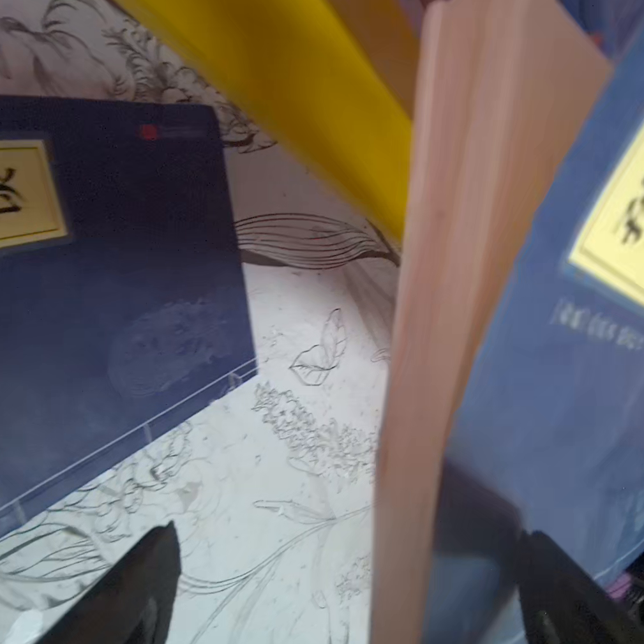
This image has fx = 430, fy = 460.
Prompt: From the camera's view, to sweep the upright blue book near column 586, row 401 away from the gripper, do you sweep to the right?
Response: Yes

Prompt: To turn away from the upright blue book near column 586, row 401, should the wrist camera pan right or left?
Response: Left

